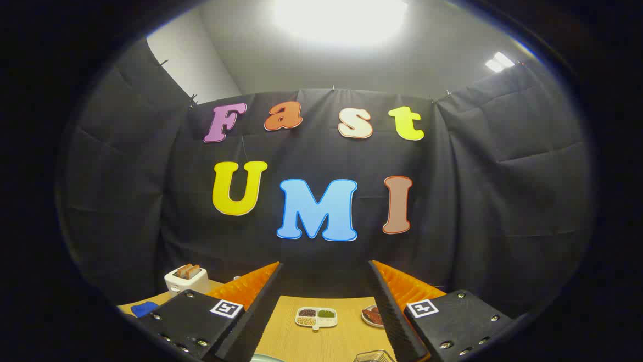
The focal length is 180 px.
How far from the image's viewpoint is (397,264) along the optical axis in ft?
2.175

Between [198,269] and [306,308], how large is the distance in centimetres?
47.8

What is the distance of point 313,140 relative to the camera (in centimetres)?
78.0

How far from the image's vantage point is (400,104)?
2.599ft

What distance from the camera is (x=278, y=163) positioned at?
2.524ft

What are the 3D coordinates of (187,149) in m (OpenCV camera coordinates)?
(-0.774, -0.227, 0.817)

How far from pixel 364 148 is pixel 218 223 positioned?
779 mm

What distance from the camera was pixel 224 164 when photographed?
785mm

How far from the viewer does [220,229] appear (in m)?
0.723

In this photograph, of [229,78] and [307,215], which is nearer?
[307,215]

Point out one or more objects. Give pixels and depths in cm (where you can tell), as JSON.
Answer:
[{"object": "wooden table", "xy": [325, 345]}, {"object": "blue cloth", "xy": [143, 307]}, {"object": "small dish", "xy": [369, 315], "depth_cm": 44.9}]

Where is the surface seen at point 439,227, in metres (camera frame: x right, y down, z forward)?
(0.522, 0.226, 0.650)

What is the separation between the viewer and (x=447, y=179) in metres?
0.669

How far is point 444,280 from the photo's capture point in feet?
1.943

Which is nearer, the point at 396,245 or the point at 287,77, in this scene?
the point at 396,245

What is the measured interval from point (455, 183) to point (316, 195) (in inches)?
25.15

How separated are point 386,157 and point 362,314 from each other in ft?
2.438
